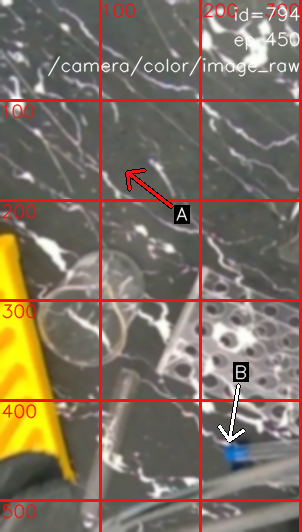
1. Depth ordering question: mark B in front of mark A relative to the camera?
no
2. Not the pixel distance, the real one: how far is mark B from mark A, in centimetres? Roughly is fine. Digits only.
23
